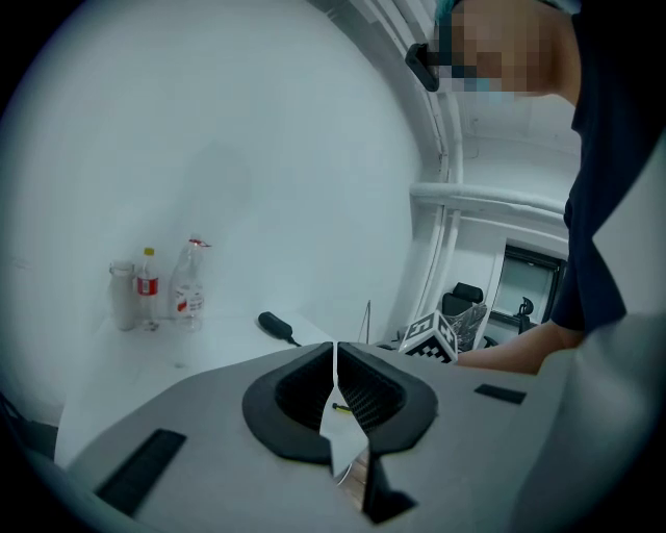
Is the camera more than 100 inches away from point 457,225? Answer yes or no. No.
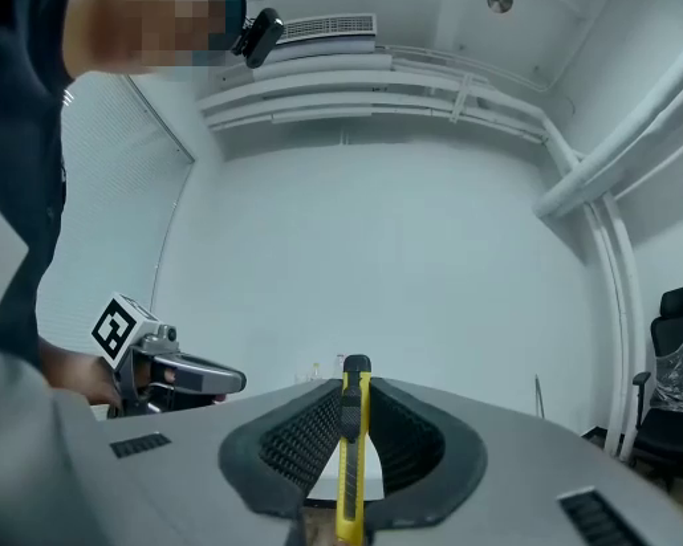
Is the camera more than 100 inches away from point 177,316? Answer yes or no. No.
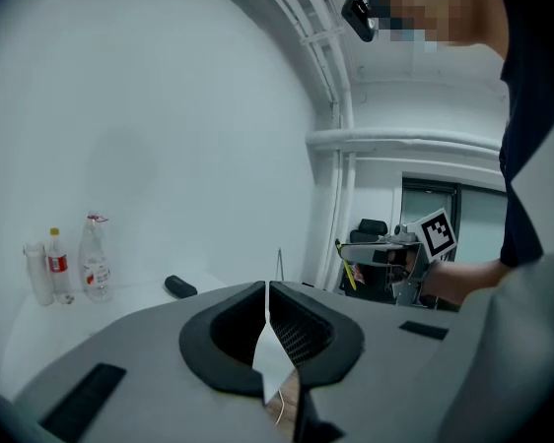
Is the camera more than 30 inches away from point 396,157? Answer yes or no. Yes.
